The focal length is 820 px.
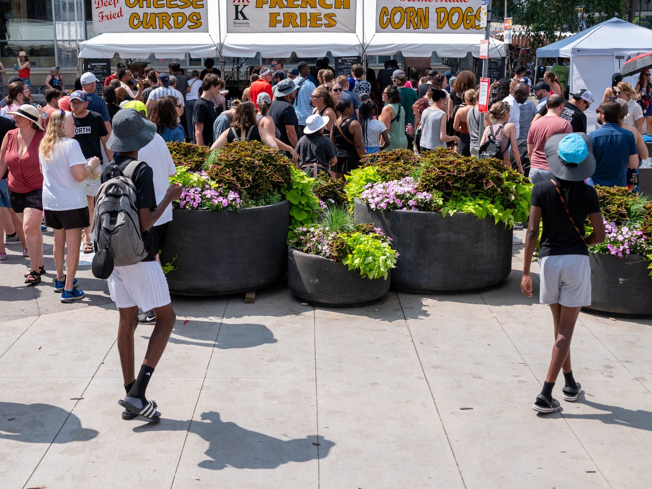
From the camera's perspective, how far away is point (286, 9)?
16332 millimetres

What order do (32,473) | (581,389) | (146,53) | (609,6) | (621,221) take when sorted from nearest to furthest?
(32,473) → (581,389) → (621,221) → (146,53) → (609,6)

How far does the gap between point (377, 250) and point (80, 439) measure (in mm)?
3292

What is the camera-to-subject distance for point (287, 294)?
8.03 m

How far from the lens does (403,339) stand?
6.86 meters

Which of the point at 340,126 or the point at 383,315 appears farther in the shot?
the point at 340,126

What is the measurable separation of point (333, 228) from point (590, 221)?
2.76 metres

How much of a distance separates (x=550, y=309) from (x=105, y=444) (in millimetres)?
3194

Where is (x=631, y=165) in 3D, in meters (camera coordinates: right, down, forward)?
(3.22, -0.83, 8.70)

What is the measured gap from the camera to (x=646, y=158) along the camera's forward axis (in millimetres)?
9687

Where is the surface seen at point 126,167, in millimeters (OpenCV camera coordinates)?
(-1262, -484, 5150)

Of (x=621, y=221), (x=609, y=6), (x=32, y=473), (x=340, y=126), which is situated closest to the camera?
(x=32, y=473)

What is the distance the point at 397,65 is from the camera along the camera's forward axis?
1904cm

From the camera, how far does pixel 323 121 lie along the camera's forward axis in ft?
30.7

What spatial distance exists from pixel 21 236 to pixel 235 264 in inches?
135

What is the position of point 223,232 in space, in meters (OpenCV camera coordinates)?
(-0.95, -0.11, 7.59)

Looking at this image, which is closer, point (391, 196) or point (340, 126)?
point (391, 196)

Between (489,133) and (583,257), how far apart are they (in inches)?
200

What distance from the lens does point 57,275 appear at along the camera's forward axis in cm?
813

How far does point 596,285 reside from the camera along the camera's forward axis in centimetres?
737

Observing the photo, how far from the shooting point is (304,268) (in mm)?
7559

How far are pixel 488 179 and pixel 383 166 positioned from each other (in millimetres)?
1151
